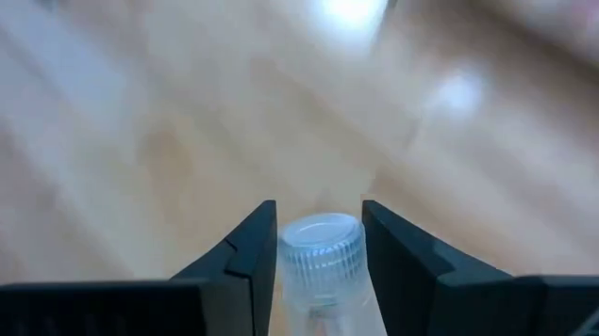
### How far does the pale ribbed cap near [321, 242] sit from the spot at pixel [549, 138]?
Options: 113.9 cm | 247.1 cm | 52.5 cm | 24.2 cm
24.2 cm

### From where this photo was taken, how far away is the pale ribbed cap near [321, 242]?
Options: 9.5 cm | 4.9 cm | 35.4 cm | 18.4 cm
9.5 cm

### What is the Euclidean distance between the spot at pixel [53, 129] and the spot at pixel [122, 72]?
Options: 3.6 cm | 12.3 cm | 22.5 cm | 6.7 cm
6.7 cm

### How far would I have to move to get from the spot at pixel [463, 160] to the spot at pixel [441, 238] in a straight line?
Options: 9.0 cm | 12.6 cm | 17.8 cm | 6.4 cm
6.4 cm

